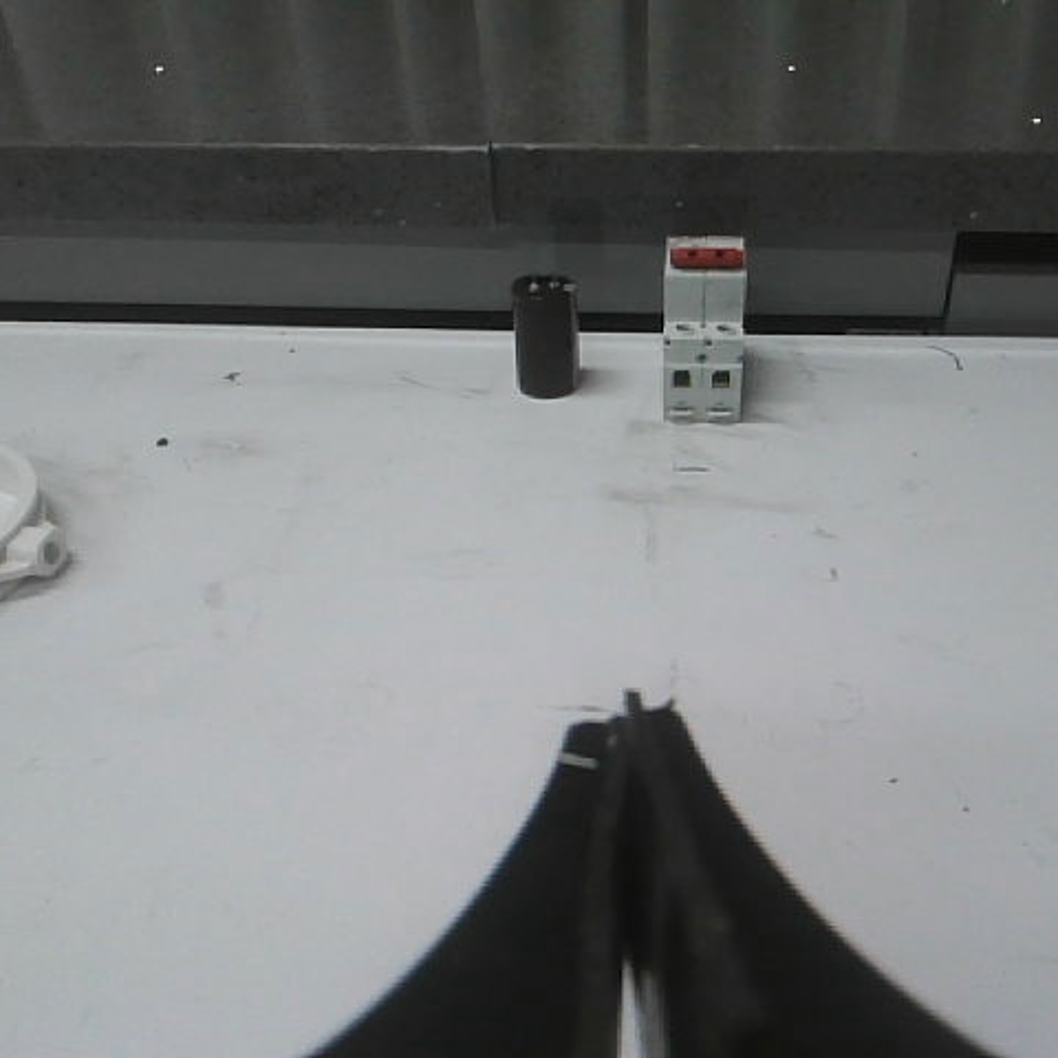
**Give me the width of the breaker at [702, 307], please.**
Approximately 3.3 cm

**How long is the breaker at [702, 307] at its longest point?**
Approximately 8.0 cm

